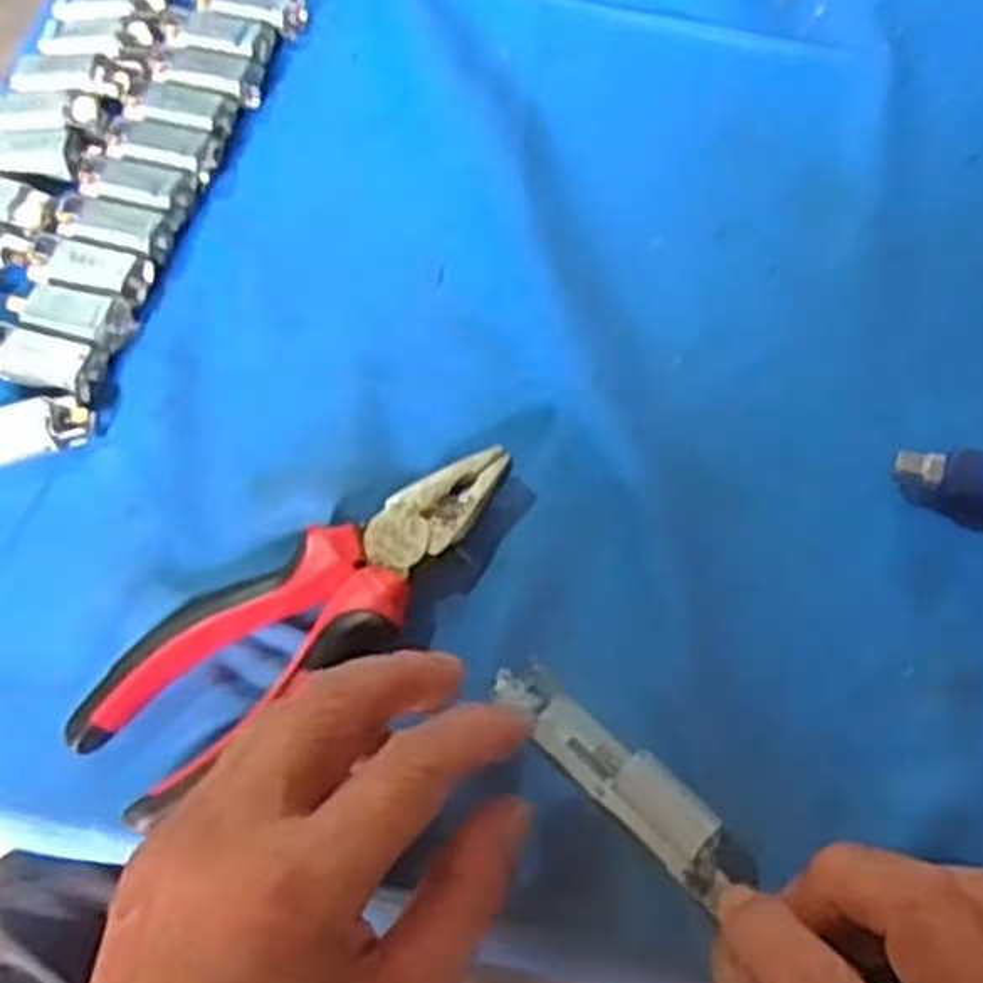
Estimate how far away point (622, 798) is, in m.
0.341
